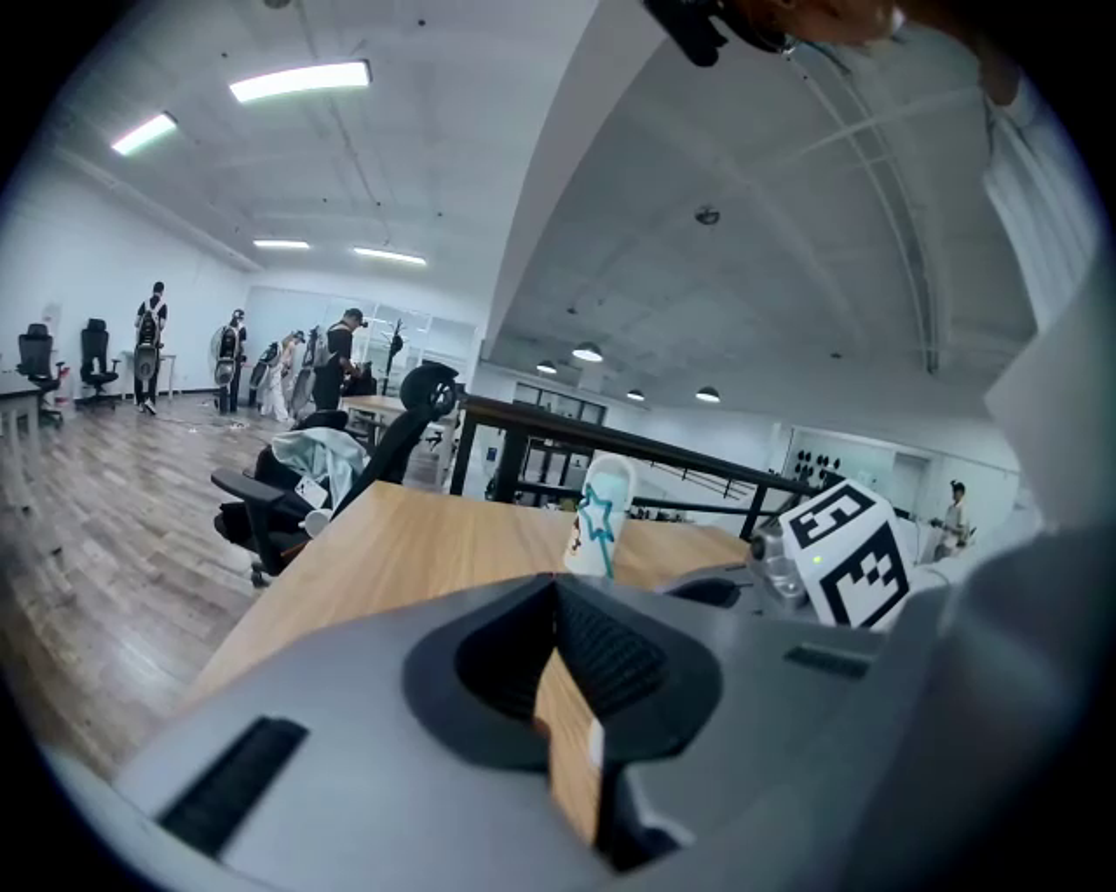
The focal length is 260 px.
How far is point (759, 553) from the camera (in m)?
0.149
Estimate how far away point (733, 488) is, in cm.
547.4
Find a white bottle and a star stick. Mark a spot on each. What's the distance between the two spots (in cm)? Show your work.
White bottle: pixel (609, 476), depth ≈ 44.4 cm
Star stick: pixel (593, 521), depth ≈ 42.8 cm
Offset across the image ≈ 8.0 cm
Depth offset = 44.4 - 42.8 = 1.6 cm
Distance = sqrt(offset across the image^2 + depth offset^2) = sqrt(8.0^2 + 1.6^2) = 8.2 cm
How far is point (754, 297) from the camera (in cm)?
311.7
